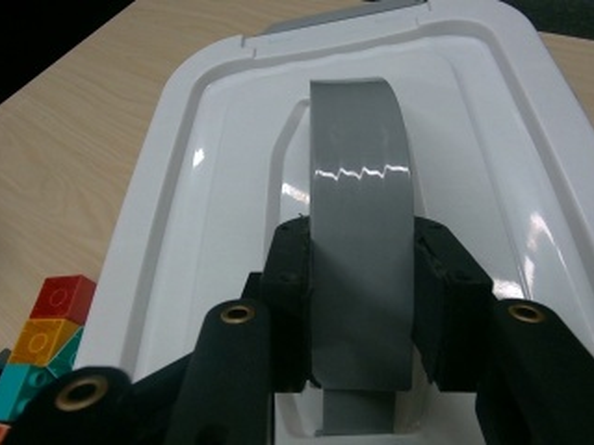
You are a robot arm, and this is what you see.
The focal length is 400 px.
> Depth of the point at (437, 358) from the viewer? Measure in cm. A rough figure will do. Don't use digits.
Seven centimetres.
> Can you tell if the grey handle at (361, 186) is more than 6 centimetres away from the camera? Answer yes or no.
Yes.
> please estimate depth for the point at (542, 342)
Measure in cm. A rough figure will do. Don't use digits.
Six centimetres.
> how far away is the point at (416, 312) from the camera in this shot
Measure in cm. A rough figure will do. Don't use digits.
Nine centimetres.
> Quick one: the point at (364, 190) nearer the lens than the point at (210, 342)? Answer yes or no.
No.
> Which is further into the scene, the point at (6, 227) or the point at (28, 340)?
The point at (6, 227).
